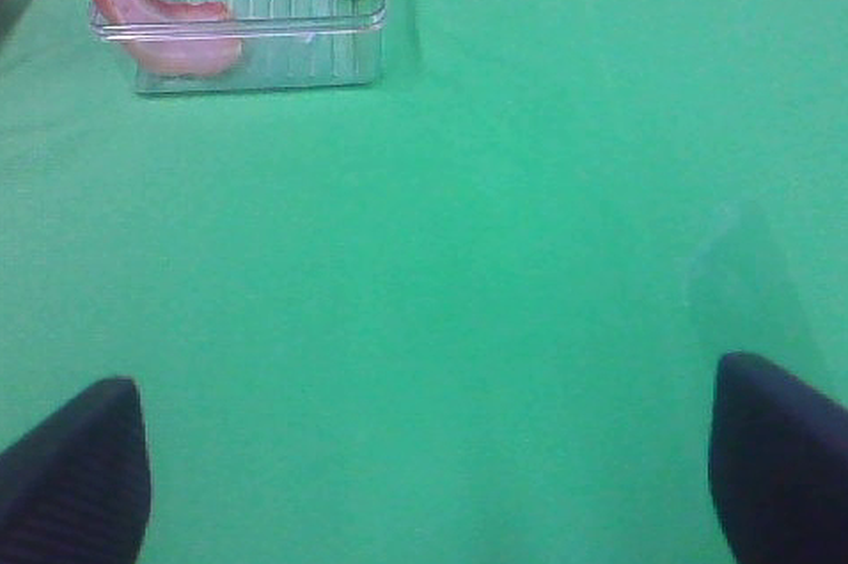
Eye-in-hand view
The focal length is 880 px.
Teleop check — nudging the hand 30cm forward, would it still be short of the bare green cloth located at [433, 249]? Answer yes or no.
no
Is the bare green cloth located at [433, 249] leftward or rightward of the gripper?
right
